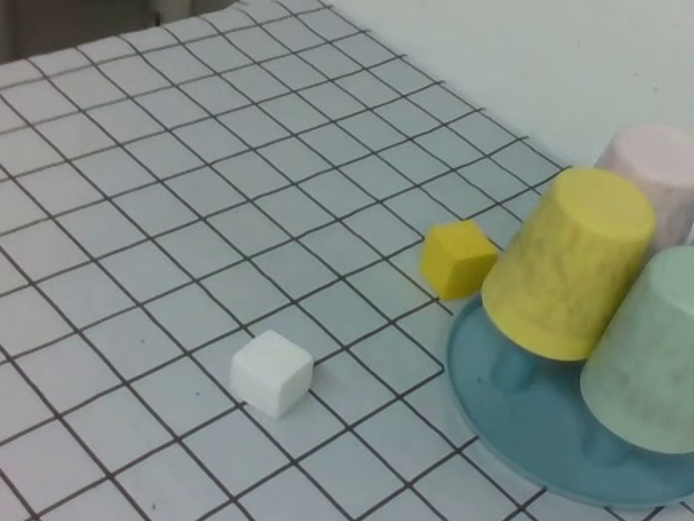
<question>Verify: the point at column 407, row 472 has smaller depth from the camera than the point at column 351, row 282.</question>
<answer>Yes</answer>
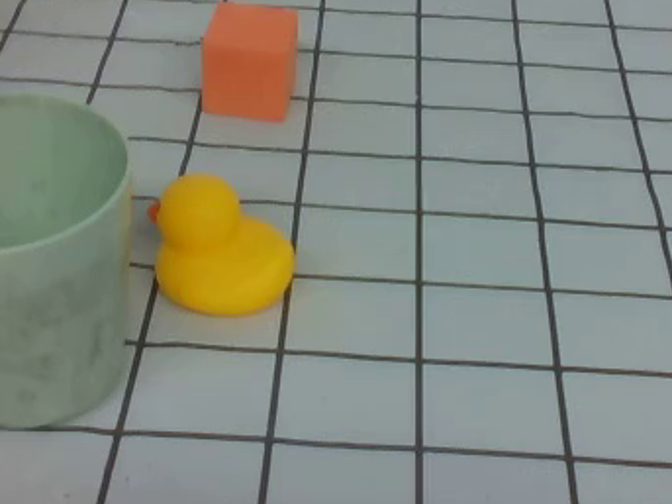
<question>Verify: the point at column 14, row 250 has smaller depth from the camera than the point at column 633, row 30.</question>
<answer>Yes</answer>
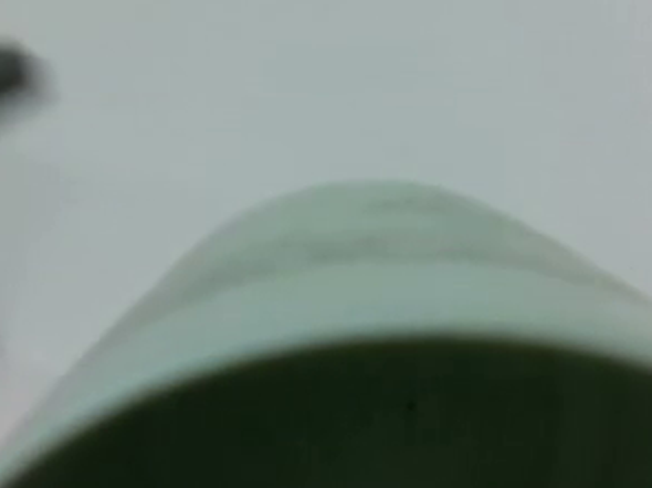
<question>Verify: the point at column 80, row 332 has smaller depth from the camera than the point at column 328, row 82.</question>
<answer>No</answer>
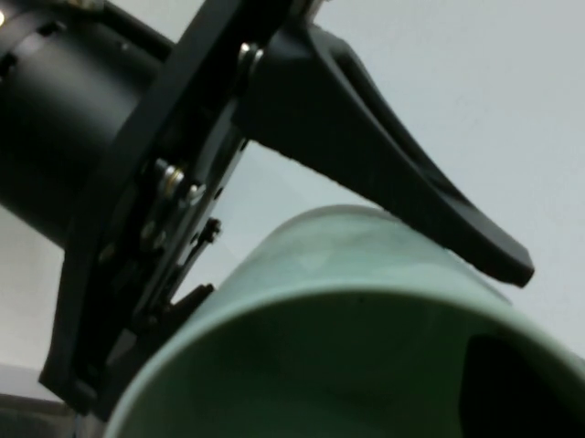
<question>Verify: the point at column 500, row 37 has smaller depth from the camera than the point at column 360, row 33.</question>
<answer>Yes</answer>
